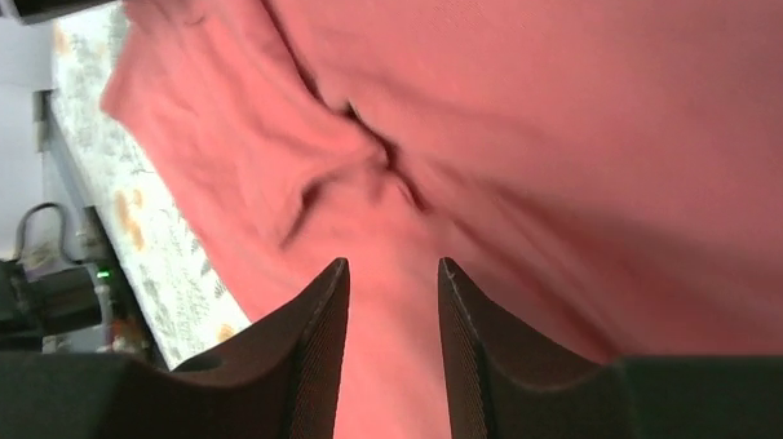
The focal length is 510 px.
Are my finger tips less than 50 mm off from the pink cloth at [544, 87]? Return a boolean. false
